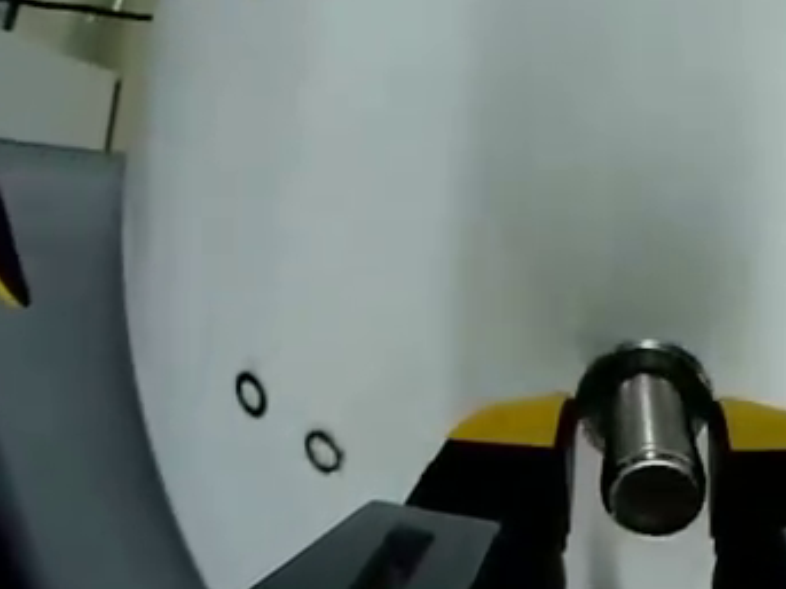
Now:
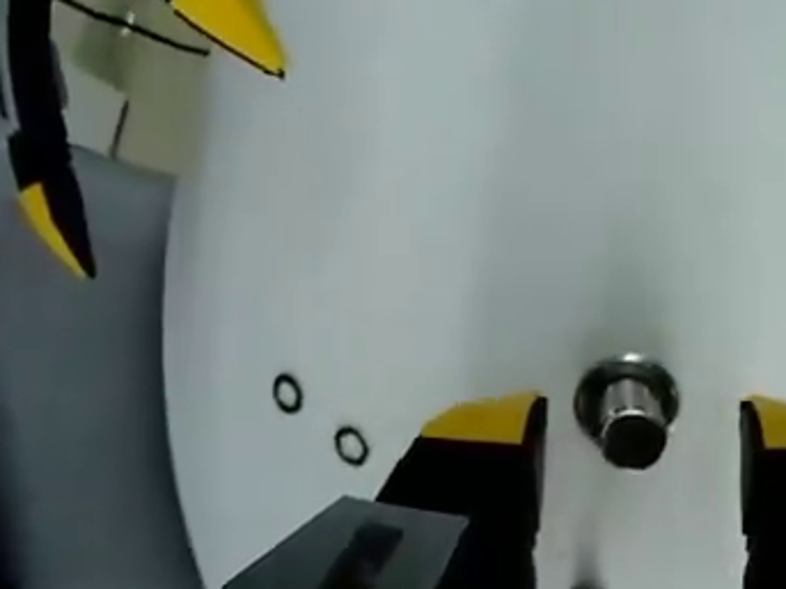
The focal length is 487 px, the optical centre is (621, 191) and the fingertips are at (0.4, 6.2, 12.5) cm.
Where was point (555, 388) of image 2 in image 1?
[568, 385]
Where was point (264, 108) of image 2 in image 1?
[212, 71]
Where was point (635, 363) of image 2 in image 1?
[653, 351]
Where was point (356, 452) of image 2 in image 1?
[329, 459]
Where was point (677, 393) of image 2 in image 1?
[706, 379]
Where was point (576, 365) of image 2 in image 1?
[581, 359]
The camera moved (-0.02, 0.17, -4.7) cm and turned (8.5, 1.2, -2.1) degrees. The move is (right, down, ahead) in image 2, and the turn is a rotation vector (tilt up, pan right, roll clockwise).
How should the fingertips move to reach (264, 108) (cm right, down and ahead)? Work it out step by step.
Match in image 1: (212, 71)
Lens distortion: too large to triangulate
Estimated depth ≈ 20.6 cm
Right of the camera ≈ -19.1 cm
Down from the camera ≈ -4.4 cm
From the fingertips = (right, down, depth) − fingertips = (-19.1, -4.4, 20.6) − (0.4, 6.2, 12.5) = (-19.5, -10.6, 8.1) cm
Is that point where the fingertips would close? no
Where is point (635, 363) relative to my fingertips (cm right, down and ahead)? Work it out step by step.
Match in image 1: (653, 351)
Lens distortion: small
Without the rotation = (653, 351) rotated by (-8.5, -1.2, 2.1) degrees = (637, 437)
Shift in y = 437 − 363 = 74 px
Pixels from centre = 437 − 191 = 246 px
Depth = (focal length × move down − pixels from centre × move ahead) ÷ shift = (487 × 0.17 − 246 × (-4.7)) ÷ 74 = (82.79 − (-1156.2)) ÷ 74 = 1238.99 ÷ 74 = 16.7 cm
Right of the camera ≈ 0.5 cm
Down from the camera ≈ 6.2 cm
From the fingertips = (right, down, depth) − fingertips = (0.5, 6.2, 16.7) − (0.4, 6.2, 12.5) = (0.1, 0.0, 4.2) cm
Is that point where the fingertips would close? no
